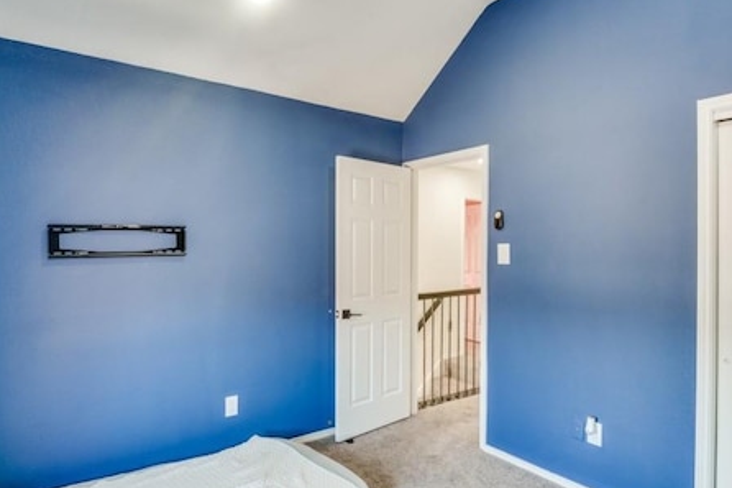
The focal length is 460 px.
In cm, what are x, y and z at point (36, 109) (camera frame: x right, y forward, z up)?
(-170, 245, 68)

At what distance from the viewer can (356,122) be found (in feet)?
12.2

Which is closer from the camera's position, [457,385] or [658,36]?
[658,36]

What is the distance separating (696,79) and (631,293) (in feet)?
3.49

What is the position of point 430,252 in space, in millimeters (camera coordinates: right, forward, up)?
(760, 5449, -117)

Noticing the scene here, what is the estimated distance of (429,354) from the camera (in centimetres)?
517

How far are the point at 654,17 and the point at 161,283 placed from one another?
3.04 m

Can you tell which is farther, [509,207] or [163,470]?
[509,207]

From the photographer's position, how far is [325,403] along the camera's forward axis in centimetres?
344

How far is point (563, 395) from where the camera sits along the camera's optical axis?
2735 millimetres

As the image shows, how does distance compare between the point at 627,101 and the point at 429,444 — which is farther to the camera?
the point at 429,444

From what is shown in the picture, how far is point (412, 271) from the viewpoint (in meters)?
3.86

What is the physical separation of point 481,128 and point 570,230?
3.26ft

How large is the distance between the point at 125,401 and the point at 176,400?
0.28 m

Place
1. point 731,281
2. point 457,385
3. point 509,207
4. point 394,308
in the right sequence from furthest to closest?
point 457,385 > point 394,308 > point 509,207 > point 731,281

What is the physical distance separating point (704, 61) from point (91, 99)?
10.2ft

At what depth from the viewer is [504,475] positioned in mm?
2816

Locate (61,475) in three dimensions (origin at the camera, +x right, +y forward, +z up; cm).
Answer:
(-164, 240, -125)

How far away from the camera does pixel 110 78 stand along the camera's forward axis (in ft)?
8.77

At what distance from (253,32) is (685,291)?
2.72 meters

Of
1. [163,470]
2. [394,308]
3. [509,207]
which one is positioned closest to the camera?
[163,470]

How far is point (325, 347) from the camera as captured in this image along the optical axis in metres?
3.48

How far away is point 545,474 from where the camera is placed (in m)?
2.79
